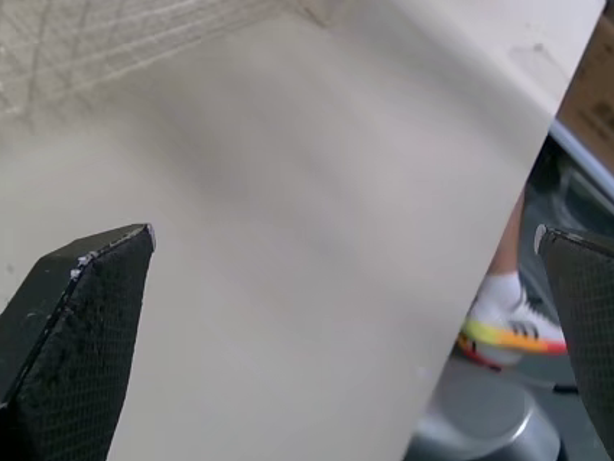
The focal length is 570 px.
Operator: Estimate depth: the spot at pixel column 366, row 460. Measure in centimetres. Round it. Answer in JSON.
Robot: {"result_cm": 21}
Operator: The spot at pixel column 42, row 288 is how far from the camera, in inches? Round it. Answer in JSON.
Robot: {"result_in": 3}
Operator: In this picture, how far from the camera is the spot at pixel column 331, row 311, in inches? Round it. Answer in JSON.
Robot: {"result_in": 9}
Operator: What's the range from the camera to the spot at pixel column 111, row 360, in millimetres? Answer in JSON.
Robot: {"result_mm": 81}
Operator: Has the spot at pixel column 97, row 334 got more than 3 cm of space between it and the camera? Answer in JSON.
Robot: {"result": true}
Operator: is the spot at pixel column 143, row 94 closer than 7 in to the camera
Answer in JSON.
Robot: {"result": false}
